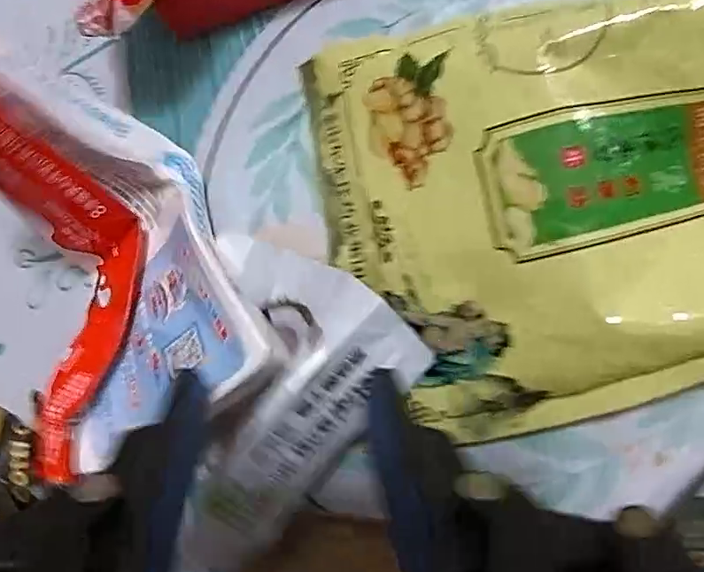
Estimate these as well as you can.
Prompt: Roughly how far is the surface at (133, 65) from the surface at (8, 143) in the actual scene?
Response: 0.079 metres

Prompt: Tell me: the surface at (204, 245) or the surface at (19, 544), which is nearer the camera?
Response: the surface at (19, 544)

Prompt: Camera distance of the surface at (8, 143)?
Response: 0.117 metres

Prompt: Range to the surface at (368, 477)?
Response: 0.147 metres

